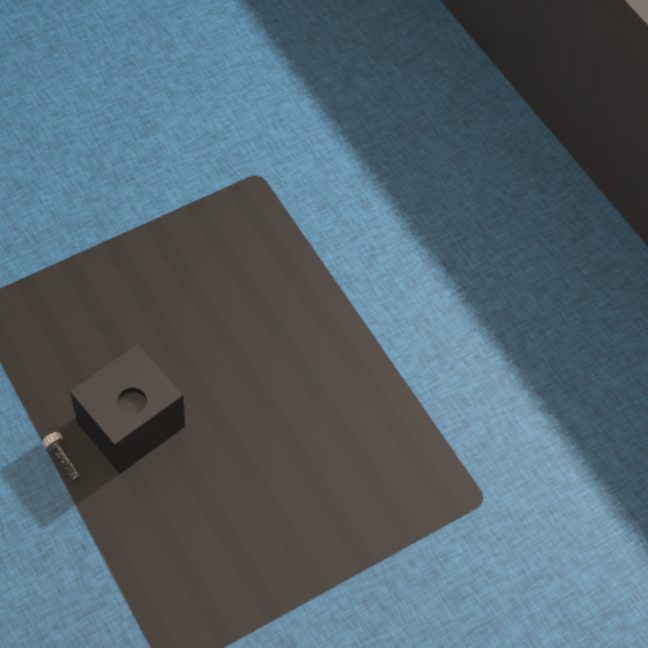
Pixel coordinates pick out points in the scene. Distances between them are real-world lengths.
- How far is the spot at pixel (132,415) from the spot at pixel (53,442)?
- approximately 9 centimetres
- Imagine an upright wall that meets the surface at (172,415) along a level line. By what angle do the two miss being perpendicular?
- approximately 90°
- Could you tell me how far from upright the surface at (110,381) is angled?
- approximately 90°
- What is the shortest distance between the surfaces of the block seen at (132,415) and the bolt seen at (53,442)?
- approximately 2 centimetres
